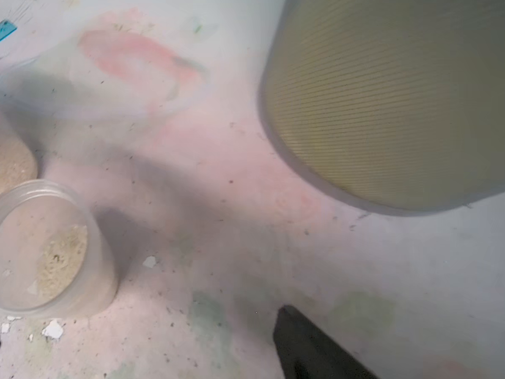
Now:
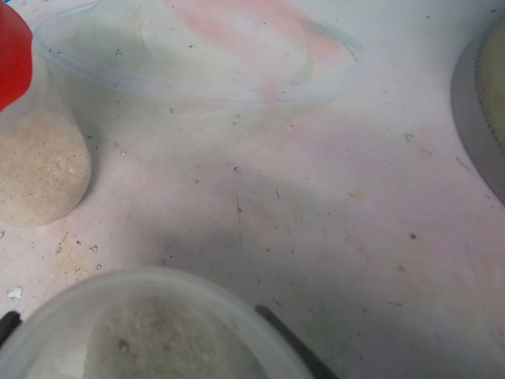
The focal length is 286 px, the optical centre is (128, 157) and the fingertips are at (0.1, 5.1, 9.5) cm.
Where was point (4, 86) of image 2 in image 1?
out of view
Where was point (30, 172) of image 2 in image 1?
out of view
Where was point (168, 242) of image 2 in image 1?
[90, 207]
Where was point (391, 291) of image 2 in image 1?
[218, 214]
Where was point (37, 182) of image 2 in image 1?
[2, 181]
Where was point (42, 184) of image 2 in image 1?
[4, 182]
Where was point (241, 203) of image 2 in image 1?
[134, 178]
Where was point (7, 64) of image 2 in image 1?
out of view
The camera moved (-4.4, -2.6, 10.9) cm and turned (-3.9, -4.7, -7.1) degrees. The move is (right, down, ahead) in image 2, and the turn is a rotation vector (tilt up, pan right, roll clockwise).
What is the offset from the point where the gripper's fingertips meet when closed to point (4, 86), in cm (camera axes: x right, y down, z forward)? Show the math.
Match in image 1: out of view, so can't triangulate
Estimated depth ≈ 9.2 cm
Right of the camera ≈ -4.0 cm
Down from the camera ≈ -2.1 cm
Offset = (right, down, depth) - fingertips = (-4.0, -2.1, 9.2) - (0.1, 5.1, 9.5) = (-4.1, -7.2, -0.3) cm
Between the fingers? no
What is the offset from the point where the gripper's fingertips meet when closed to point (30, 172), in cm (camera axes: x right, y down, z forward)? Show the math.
Match in image 1: out of view, so can't triangulate
Estimated depth ≈ 12.5 cm
Right of the camera = (x - centre x) * depth / focal length = (30 - 128) * 12.5 / 286 = -4.3 cm
Down from the camera = (y - centre y) * depth / focal length = (172 - 157) * 12.5 / 286 = 0.7 cm
Offset = (right, down, depth) - fingertips = (-4.3, 0.7, 12.5) - (0.1, 5.1, 9.5) = (-4.4, -4.4, 3.0) cm
Between the fingers? no
